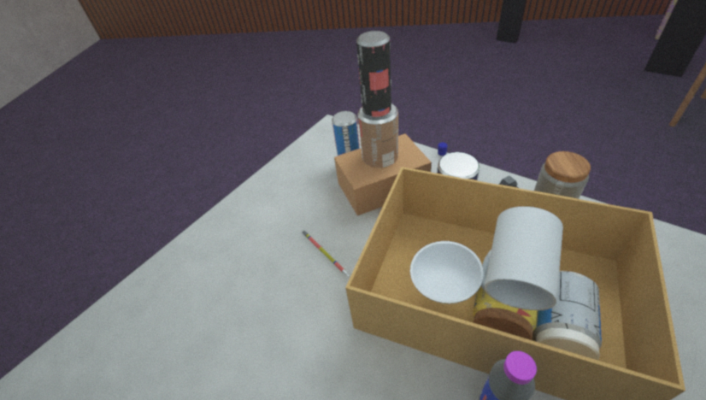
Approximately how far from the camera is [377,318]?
20.86 inches

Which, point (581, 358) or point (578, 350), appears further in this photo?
point (578, 350)

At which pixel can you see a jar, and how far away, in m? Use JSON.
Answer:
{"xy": [573, 317], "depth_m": 0.479}

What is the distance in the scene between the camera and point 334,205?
2.565 feet

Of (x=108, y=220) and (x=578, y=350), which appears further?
(x=108, y=220)

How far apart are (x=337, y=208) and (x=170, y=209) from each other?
136.6 centimetres

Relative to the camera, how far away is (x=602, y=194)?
163.8cm

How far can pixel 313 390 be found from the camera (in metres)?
0.53

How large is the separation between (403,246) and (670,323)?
1.252ft

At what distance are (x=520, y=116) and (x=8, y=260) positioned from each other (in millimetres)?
2650

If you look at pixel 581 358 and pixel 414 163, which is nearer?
pixel 581 358

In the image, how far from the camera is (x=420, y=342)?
53.2 cm

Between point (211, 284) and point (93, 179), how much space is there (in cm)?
184.0

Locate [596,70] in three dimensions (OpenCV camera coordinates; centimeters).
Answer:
(155.9, -83.0, 237.9)

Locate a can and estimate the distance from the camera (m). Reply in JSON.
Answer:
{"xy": [345, 132], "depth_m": 0.767}

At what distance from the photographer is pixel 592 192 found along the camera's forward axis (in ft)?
5.42

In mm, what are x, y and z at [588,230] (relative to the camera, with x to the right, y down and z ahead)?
(382, 49, 601)

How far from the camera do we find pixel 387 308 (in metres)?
0.50

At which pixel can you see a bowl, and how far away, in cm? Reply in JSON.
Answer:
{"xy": [446, 273], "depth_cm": 57.5}

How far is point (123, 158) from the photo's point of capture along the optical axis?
2.18 metres
